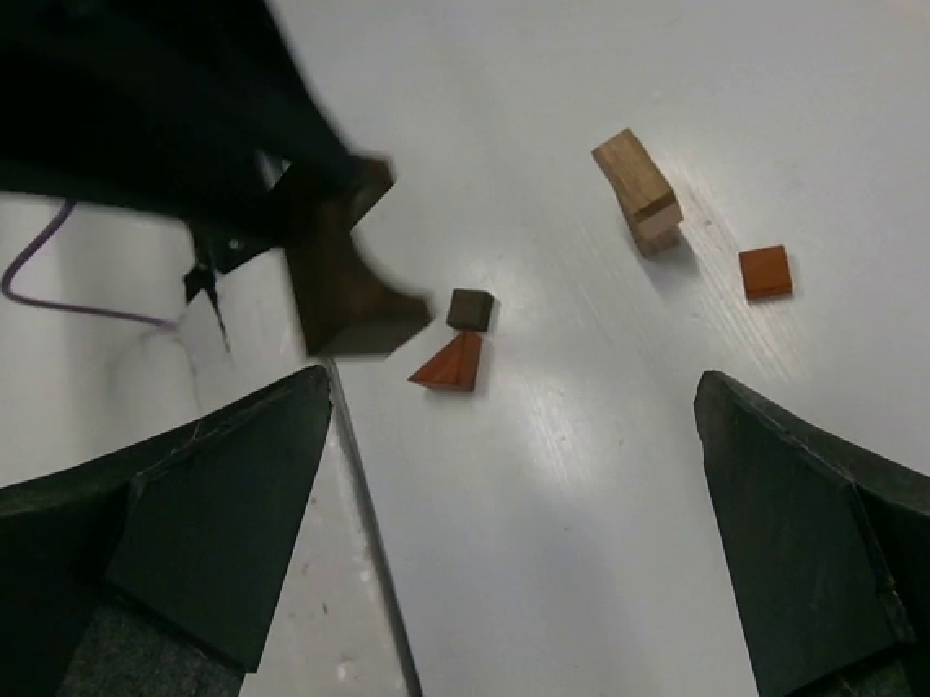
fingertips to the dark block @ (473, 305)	348 mm
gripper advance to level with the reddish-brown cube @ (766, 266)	210 mm
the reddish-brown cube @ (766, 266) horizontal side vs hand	right
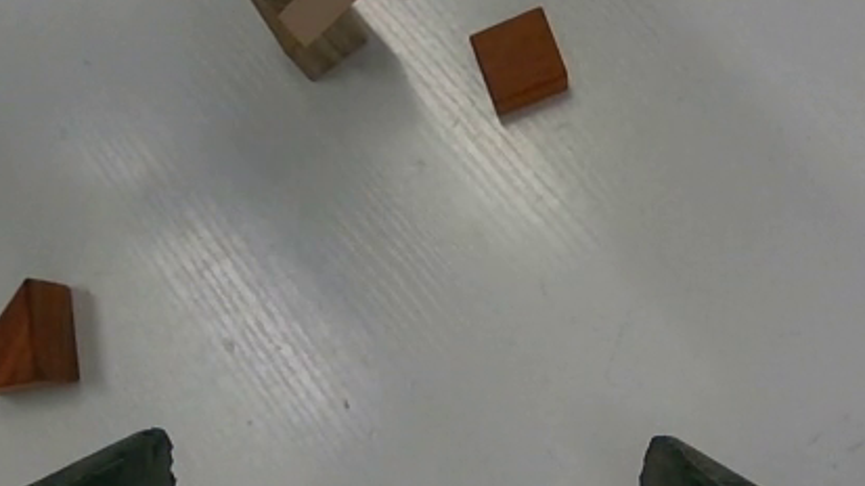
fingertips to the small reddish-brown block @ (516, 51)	211 mm
